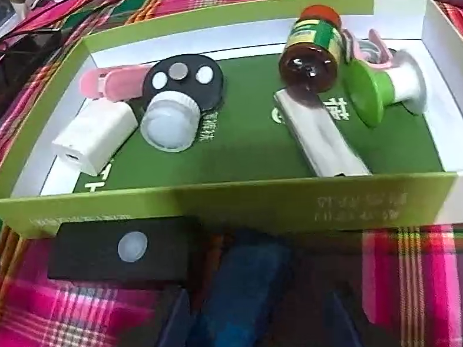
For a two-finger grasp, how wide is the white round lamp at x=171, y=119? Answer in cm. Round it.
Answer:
roughly 3 cm
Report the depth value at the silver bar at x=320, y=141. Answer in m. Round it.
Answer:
roughly 0.16 m
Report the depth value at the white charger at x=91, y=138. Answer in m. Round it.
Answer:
roughly 0.17 m
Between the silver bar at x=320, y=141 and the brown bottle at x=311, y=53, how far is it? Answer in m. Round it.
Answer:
roughly 0.05 m
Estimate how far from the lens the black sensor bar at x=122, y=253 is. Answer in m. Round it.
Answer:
roughly 0.13 m
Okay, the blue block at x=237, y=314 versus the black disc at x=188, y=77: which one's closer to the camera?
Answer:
the blue block
